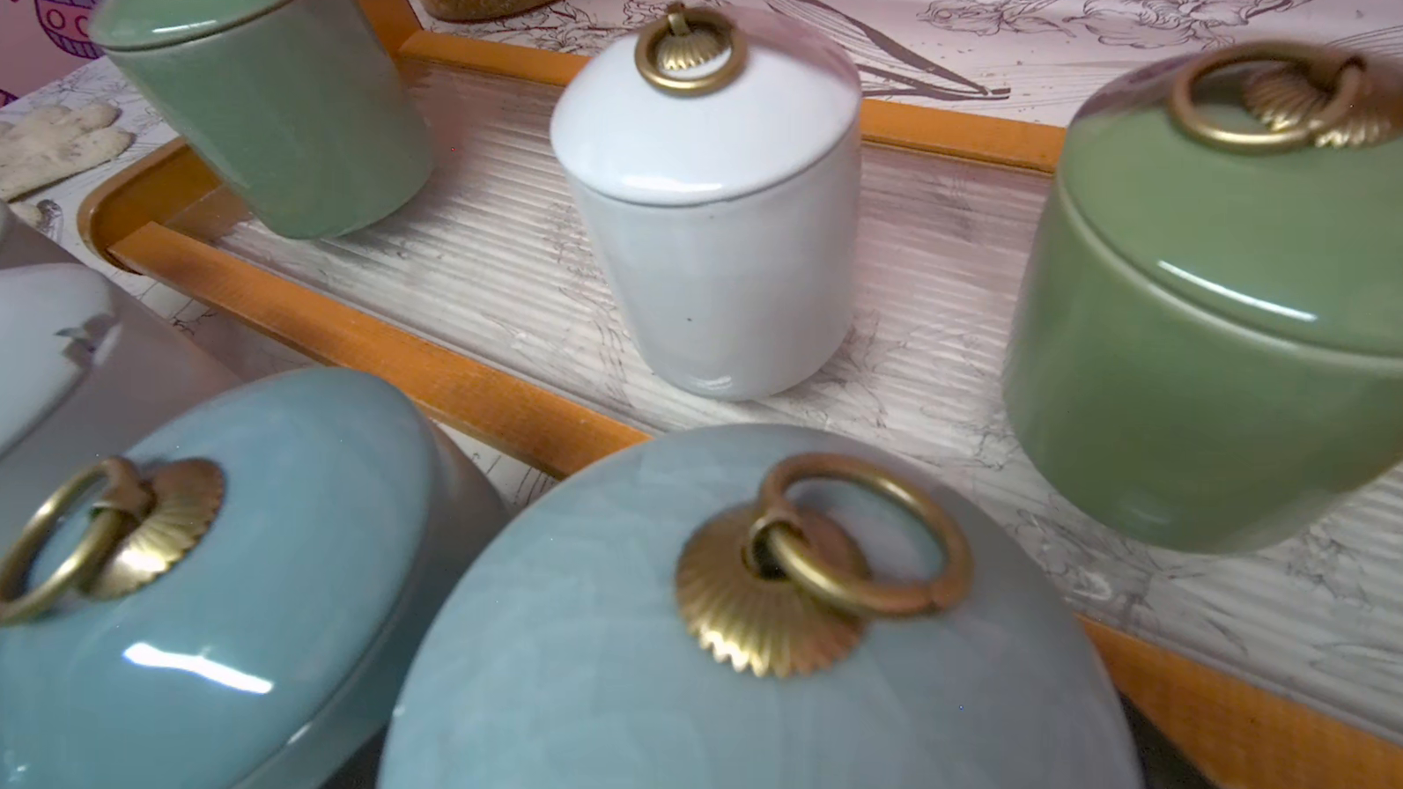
- Is the white canister at (707, 121) too big across to fit between gripper fingers set to 17 centimeters?
- No
- Is the white canister at (707, 121) on the right-hand or left-hand side of the green canister at (1318, 241) in this picture?
- Left
- Using the white canister at (707, 121) as the origin, is the green canister at (1318, 241) up or down along the image's vertical axis?
- Down
